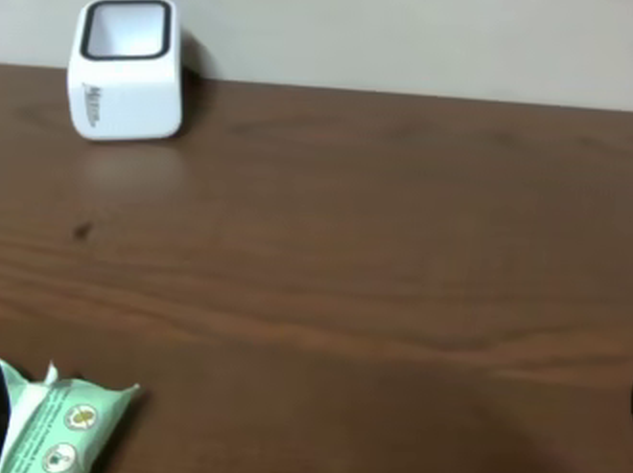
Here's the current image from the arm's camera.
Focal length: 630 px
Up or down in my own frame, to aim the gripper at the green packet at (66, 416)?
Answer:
down
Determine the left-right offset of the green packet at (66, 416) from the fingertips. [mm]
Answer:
100 millimetres left
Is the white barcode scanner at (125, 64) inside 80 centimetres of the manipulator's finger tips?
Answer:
yep
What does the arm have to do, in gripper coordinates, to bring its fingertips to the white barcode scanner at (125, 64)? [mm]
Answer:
147 millimetres left / 54 millimetres down / 409 millimetres forward
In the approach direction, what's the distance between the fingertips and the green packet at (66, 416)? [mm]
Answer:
117 millimetres
